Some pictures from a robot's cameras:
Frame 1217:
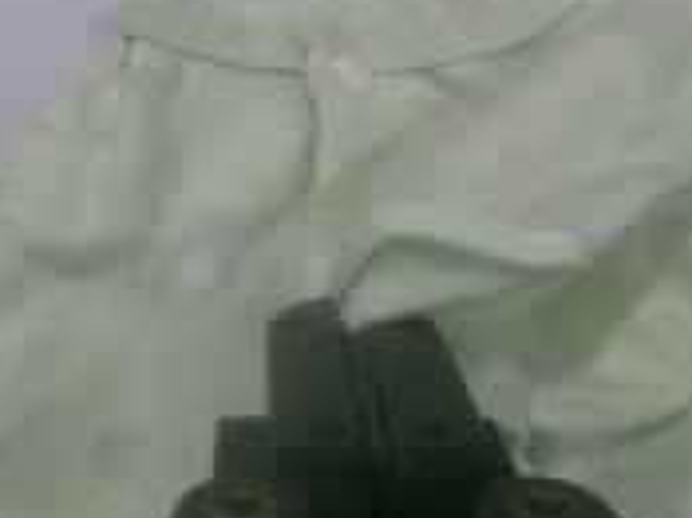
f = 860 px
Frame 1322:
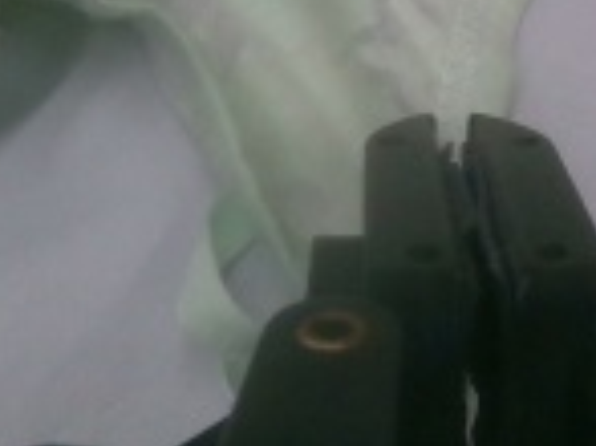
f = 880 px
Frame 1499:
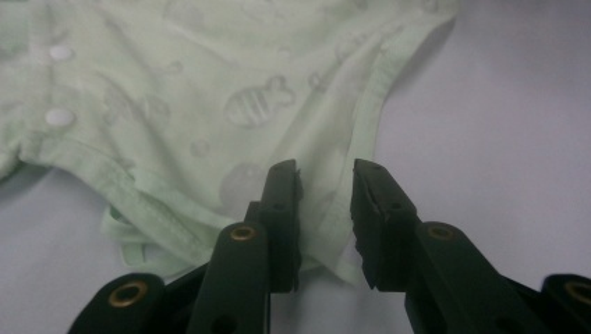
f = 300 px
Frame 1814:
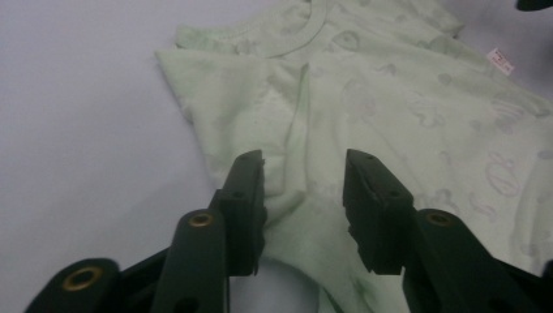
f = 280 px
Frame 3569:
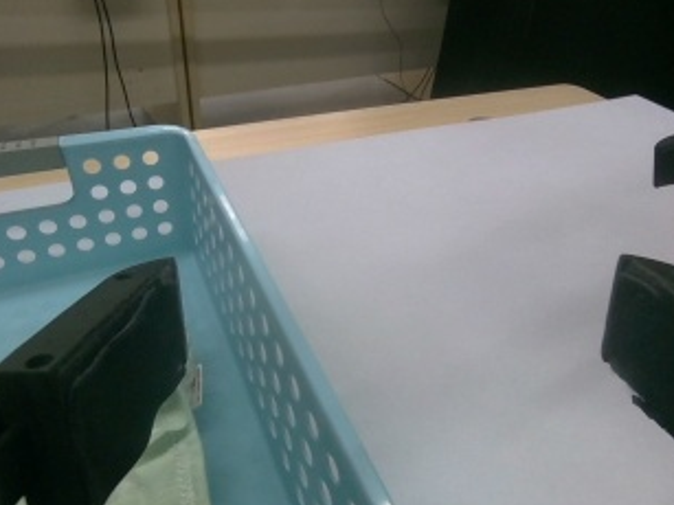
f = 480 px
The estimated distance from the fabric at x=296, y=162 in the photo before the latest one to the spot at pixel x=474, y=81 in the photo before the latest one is 5.7 inches.
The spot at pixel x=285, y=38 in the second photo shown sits 4.1 inches from the camera.
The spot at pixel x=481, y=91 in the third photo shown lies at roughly 6.2 inches from the camera.
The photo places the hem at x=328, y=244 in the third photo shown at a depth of 3.7 inches.
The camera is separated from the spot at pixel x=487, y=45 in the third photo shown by 6.9 inches.
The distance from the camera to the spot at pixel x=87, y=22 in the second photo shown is 4.0 inches.
